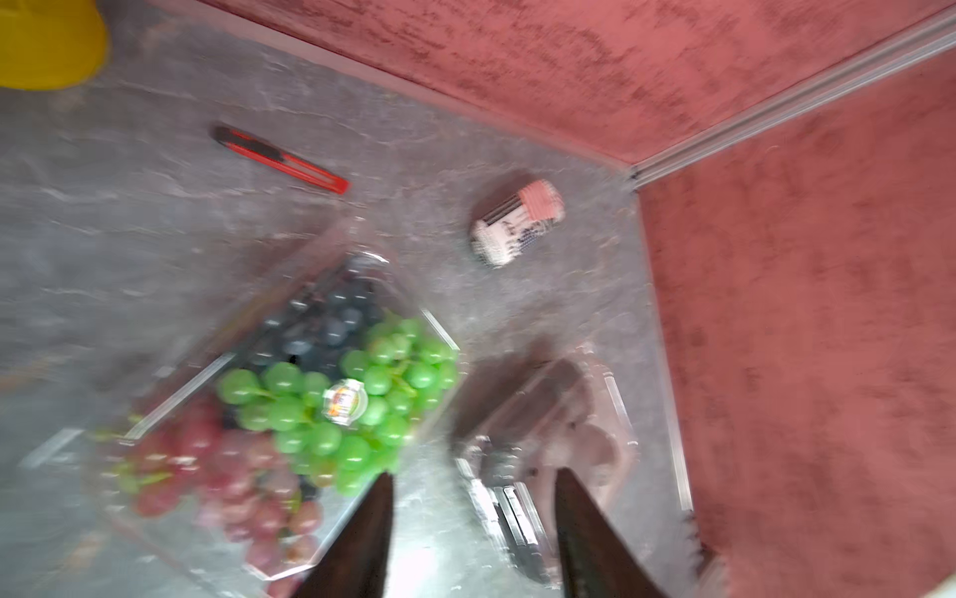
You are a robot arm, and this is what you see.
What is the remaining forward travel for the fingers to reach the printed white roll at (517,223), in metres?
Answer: around 0.328 m
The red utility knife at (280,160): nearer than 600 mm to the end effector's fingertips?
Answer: yes
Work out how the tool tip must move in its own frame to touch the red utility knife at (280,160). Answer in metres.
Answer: 0.161 m left, 0.057 m up, 0.234 m forward
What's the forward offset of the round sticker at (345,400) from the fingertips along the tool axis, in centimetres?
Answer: around 9.3 cm
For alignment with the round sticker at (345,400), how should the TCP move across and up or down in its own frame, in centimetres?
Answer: 7.8 cm left, 5.7 cm down
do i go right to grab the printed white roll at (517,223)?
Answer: yes
